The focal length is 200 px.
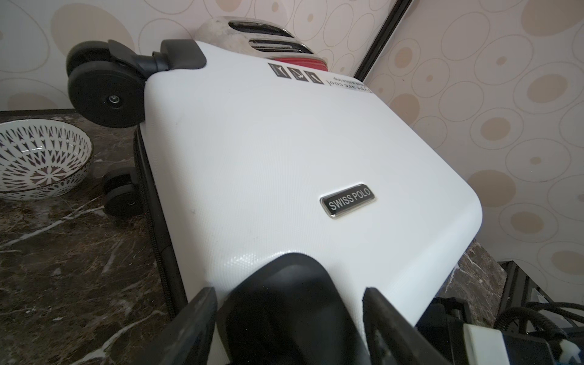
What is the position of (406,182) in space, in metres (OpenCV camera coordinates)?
(0.111, 0.001, 0.195)

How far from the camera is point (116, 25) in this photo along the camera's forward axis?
34.8 cm

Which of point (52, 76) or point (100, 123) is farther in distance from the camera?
point (52, 76)

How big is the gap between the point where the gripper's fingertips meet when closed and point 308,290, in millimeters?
9

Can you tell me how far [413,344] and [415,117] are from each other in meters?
0.788

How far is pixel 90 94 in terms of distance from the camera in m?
0.165

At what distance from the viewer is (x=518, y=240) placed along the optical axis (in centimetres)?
57.6

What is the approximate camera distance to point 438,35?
1.967 ft

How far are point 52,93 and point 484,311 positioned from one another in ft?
3.091

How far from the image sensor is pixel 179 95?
0.157 m

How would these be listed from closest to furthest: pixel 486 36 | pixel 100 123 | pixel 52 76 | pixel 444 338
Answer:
1. pixel 100 123
2. pixel 444 338
3. pixel 52 76
4. pixel 486 36

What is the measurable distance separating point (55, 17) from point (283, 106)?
1.302 feet

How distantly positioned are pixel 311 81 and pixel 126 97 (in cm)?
19.7

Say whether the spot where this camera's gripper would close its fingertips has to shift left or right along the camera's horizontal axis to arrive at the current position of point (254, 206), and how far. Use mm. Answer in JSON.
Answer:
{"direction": "left", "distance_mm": 21}

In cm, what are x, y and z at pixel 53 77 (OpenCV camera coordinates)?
(-40.4, -16.8, 34.9)

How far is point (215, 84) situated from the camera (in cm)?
18.0

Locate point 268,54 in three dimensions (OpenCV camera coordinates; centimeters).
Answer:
(-3.4, -19.2, 32.9)

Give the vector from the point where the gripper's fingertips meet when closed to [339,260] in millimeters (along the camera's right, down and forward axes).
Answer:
(29, -8, 24)

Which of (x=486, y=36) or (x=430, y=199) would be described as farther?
(x=486, y=36)

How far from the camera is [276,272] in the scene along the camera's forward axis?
0.316 feet

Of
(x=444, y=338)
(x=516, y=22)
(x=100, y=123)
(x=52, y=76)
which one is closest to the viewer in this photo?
(x=100, y=123)

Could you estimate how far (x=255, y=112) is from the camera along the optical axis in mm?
173

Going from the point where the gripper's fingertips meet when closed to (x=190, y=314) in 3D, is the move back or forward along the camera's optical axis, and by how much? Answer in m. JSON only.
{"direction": "back", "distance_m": 0.020}

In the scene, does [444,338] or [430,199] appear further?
[444,338]

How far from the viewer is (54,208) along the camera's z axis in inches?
10.79

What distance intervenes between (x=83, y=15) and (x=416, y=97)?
829 millimetres

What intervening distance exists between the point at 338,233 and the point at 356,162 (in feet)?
0.257
